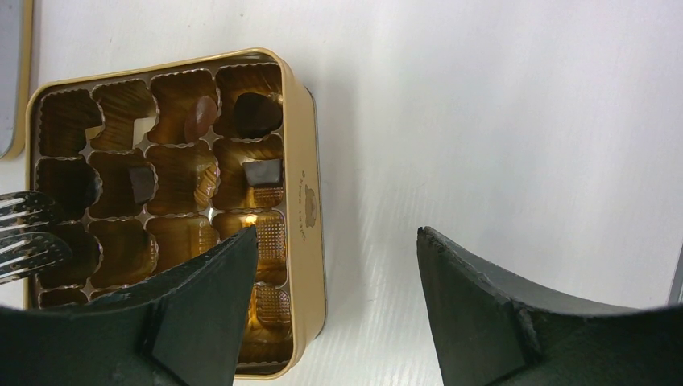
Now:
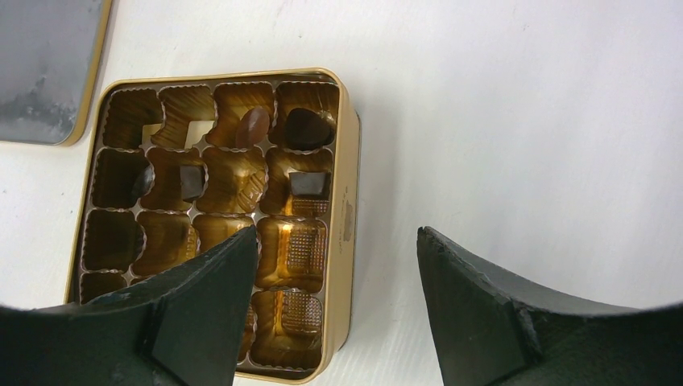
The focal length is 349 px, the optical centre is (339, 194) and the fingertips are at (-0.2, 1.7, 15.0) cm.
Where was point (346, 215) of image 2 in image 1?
[306, 200]
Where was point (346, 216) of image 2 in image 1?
[307, 202]
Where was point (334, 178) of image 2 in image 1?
[285, 164]
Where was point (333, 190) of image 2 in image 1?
[285, 178]
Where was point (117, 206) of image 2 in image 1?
[66, 218]
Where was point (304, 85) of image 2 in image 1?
[245, 68]
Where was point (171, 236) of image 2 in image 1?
[132, 243]
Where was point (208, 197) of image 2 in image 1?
[160, 198]
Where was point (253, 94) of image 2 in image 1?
[196, 83]
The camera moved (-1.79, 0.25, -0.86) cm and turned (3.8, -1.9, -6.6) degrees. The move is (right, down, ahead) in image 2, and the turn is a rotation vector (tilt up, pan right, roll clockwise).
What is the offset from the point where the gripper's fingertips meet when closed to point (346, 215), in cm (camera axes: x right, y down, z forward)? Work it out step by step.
Match in image 1: (306, 200)
Lens distortion: small
Corrected for the turn = (306, 200) rotated by (-3.8, 1.9, 6.6) degrees = (316, 220)
Parallax in x = 316 − 346 = -30 px
Pixels from centre = 316 − 339 = -23 px
Depth = (focal length × move right − pixels from centre × move ahead) / parallax = (349 × (-1.79) − (-23) × (-0.86)) / (-30) = (-624.71 − 19.78) / (-30) = -644.49 / (-30) = 21.5 cm
Right of the camera = (x − centre x) × depth / focal length = (346 − 339) × 21.5 / 349 = 0.4 cm
Down from the camera = (y − centre y) × depth / focal length = (215 − 194) × 21.5 / 349 = 1.3 cm
Offset = (right, down, depth) − fingertips = (0.4, 1.3, 21.5) − (-0.2, 1.7, 15.0) = (0.6, -0.4, 6.5) cm
Between the fingers? no
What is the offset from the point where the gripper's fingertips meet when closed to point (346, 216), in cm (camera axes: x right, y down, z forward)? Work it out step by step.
Match in image 1: (307, 202)
Lens distortion: small
Corrected for the turn = (307, 202) rotated by (-3.8, 1.9, 6.6) degrees = (316, 222)
Parallax in x = 316 − 346 = -30 px
Pixels from centre = 316 − 339 = -23 px
Depth = (focal length × move right − pixels from centre × move ahead) / parallax = (349 × (-1.79) − (-23) × (-0.86)) / (-30) = (-624.71 − 19.78) / (-30) = -644.49 / (-30) = 21.5 cm
Right of the camera = (x − centre x) × depth / focal length = (346 − 339) × 21.5 / 349 = 0.4 cm
Down from the camera = (y − centre y) × depth / focal length = (216 − 194) × 21.5 / 349 = 1.4 cm
Offset = (right, down, depth) − fingertips = (0.4, 1.4, 21.5) − (-0.2, 1.7, 15.0) = (0.6, -0.3, 6.5) cm
Between the fingers? no
